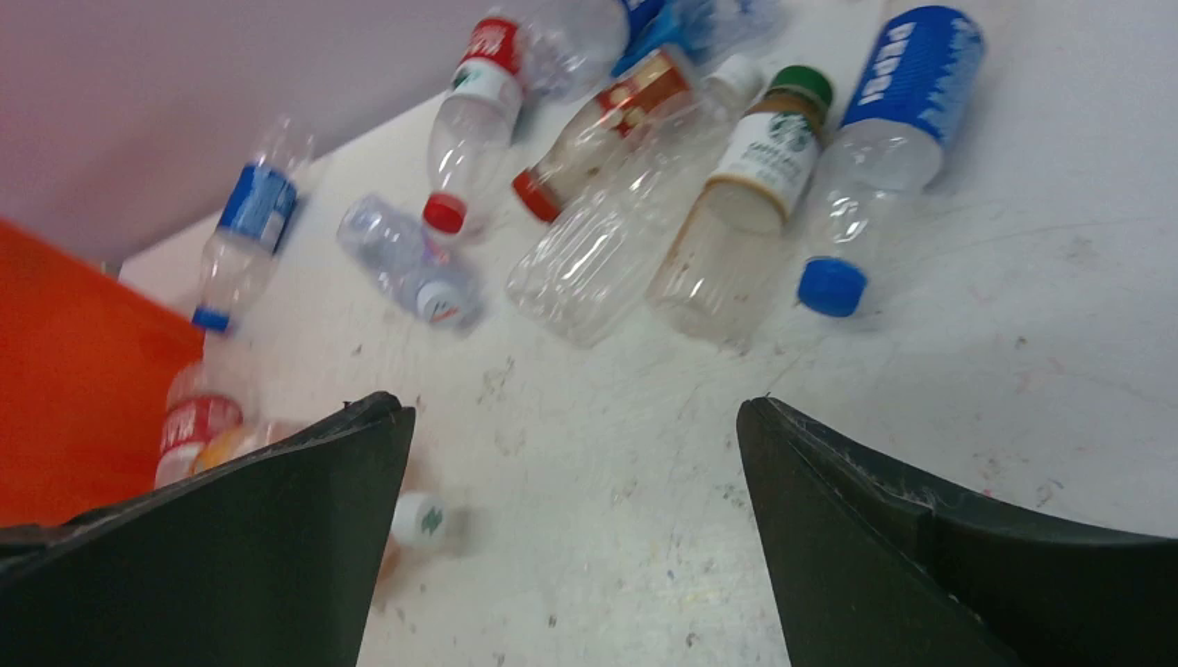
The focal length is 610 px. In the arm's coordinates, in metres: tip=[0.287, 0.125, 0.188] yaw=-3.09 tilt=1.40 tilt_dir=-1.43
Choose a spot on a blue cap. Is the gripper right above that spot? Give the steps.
Blue cap: at (832, 285)
Spot straight below the gripper: (754, 533)
Offset right in the picture ≈ 0.061 m
Offset up in the picture ≈ 0.103 m
Picture right, in the arm's axes = (cos(yaw), sin(yaw)) = (cos(-3.09), sin(-3.09)) = (-0.999, -0.052)
Picture up, in the arm's axes = (-sin(yaw), cos(yaw)) = (0.052, -0.999)
Move = offset right × picture right + offset up × picture up = 0.061 × (-0.999, -0.052) + 0.103 × (0.052, -0.999) = (-0.056, -0.106) m
New position = tip + move = (0.287, 0.125) + (-0.056, -0.106) = (0.231, 0.019) m
Length of the move = √((-0.056)² + (-0.106)²) = 0.120 m
Lined up (within 0.02 m)? 0.120 ≥ 0.02, so no
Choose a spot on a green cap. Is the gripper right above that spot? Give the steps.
Green cap: at (799, 79)
Spot straight below the gripper: (754, 533)
Offset right in the picture ≈ 0.071 m
Offset up in the picture ≈ 0.244 m
Picture right, in the arm's axes = (cos(yaw), sin(yaw)) = (cos(-3.09), sin(-3.09)) = (-0.999, -0.052)
Picture up, in the arm's axes = (-sin(yaw), cos(yaw)) = (0.052, -0.999)
Move = offset right × picture right + offset up × picture up = 0.071 × (-0.999, -0.052) + 0.244 × (0.052, -0.999) = (-0.058, -0.247) m
New position = tip + move = (0.287, 0.125) + (-0.058, -0.247) = (0.229, -0.122) m
Length of the move = √((-0.058)² + (-0.247)²) = 0.254 m
Lined up (within 0.02 m)? 0.254 ≥ 0.02, so no
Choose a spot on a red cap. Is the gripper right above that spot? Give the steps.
Red cap: at (443, 214)
Spot straight below the gripper: (754, 533)
Offset right in the picture ≈ -0.196 m
Offset up in the picture ≈ 0.247 m
Picture right, in the arm's axes = (cos(yaw), sin(yaw)) = (cos(-3.09), sin(-3.09)) = (-0.999, -0.052)
Picture up, in the arm's axes = (-sin(yaw), cos(yaw)) = (0.052, -0.999)
Move = offset right × picture right + offset up × picture up = -0.196 × (-0.999, -0.052) + 0.247 × (0.052, -0.999) = (0.209, -0.237) m
New position = tip + move = (0.287, 0.125) + (0.209, -0.237) = (0.496, -0.112) m
Length of the move = √(0.209² + (-0.237)²) = 0.316 m
Lined up (within 0.02 m)? 0.316 ≥ 0.02, so no
